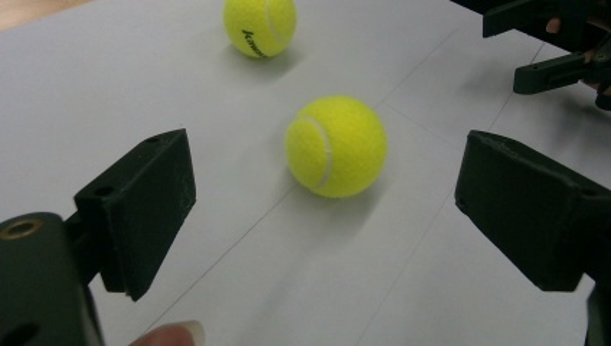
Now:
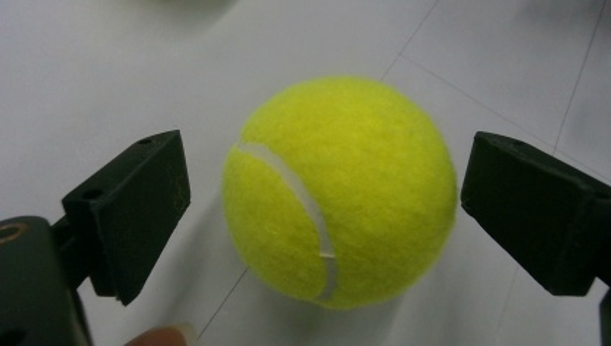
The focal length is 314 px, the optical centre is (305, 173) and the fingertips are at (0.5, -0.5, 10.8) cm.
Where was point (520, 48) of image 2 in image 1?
[460, 103]
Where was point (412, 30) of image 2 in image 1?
[392, 89]
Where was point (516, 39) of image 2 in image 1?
[458, 98]
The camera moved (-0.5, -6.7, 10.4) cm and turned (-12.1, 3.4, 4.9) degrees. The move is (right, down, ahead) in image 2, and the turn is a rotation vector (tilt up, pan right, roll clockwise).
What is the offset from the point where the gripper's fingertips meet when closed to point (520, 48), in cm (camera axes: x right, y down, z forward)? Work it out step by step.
Same point in image 1: (460, 103)
Lens distortion: small
Without the rotation = (460, 103) rotated by (12.1, -3.4, -4.9) degrees = (439, 19)
Disparity in x = 439 - 520 = -81 px
Pixels from centre = 439 - 305 = 134 px
Depth = (focal length * move right - pixels from centre * move ahead) / disparity = (314 * (-0.5) - 134 * 10.4) / (-81) = (-157 - 1393.6) / (-81) = -1550.6 / (-81) = 19.1 cm
Right of the camera: about 13.3 cm
Down from the camera: about -7.7 cm
From the fingertips = (right, down, depth) - fingertips = (13.3, -7.7, 19.1) - (0.5, -0.5, 10.8) = (12.8, -7.2, 8.3) cm
Would closing now pinch that exact spot? no
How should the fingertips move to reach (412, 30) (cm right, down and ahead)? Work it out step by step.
Same point in image 1: (392, 89)
Lens distortion: small
Without the rotation = (392, 89) rotated by (12.1, -3.4, -4.9) degrees = (368, 7)
Disparity in x = 368 - 412 = -44 px
Pixels from centre = 368 - 305 = 63 px
Depth = (focal length * move right - pixels from centre * move ahead) / disparity = (314 * (-0.5) - 63 * 10.4) / (-44) = (-157 - 655.2) / (-44) = -812.2 / (-44) = 18.5 cm
Right of the camera = (x - centre x) * depth / focal length = (412 - 305) * 18.5 / 314 = 6.3 cm
Down from the camera = (y - centre y) * depth / focal length = (30 - 173) * 18.5 / 314 = -8.4 cm
From the fingertips = (right, down, depth) - fingertips = (6.3, -8.4, 18.5) - (0.5, -0.5, 10.8) = (5.8, -7.9, 7.7) cm
Would closing now pinch that exact spot? no
